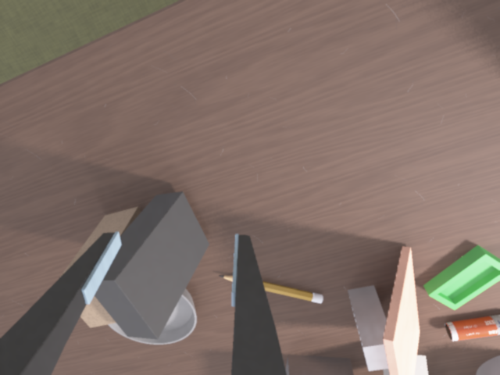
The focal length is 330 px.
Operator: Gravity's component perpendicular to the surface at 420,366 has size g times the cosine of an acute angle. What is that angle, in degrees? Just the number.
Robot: 55
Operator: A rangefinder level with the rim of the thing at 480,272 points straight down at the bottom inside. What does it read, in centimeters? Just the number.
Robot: 0.8
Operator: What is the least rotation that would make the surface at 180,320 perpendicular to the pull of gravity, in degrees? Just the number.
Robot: 1
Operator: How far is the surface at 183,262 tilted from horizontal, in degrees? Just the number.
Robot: 76
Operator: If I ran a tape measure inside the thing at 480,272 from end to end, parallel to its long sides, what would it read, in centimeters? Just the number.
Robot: 6.2
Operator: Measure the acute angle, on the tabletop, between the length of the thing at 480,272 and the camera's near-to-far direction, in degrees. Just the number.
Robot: 28
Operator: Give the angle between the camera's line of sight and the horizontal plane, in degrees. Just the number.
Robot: 59
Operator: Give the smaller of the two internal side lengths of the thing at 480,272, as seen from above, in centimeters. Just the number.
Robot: 2.9
